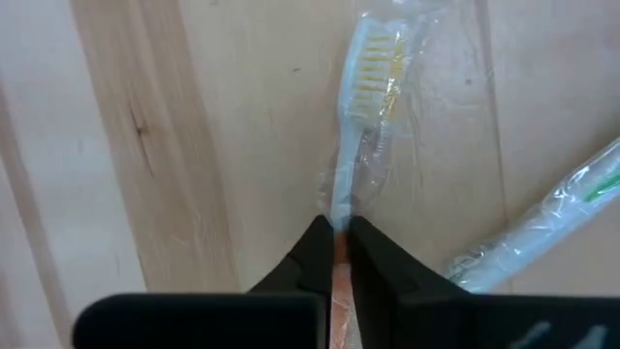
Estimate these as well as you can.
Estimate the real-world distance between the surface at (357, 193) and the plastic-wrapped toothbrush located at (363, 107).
1 inch.
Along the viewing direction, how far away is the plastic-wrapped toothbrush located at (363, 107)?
3 inches.
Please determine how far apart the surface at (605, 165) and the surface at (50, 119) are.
6 inches.
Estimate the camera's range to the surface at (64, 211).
4 inches.
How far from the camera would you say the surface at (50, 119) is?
3 inches.
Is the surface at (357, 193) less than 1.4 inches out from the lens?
No.
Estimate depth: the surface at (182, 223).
4 inches.
